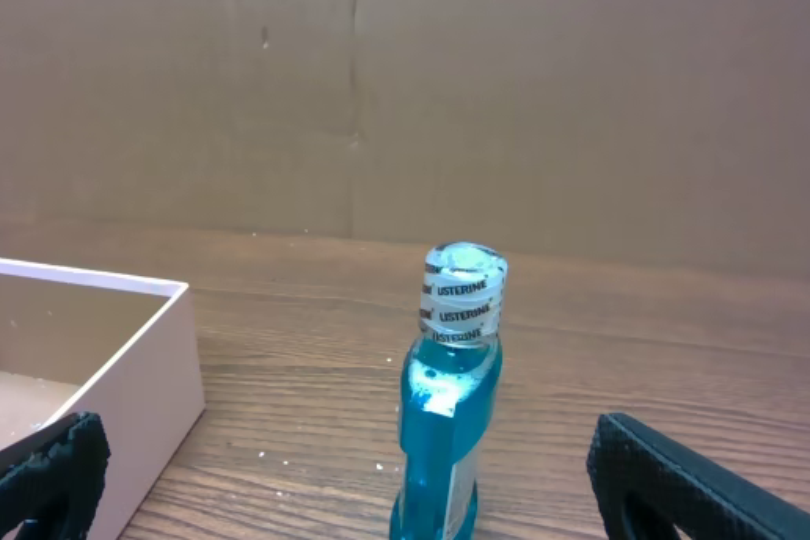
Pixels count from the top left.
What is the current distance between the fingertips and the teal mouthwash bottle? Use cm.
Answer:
11 centimetres
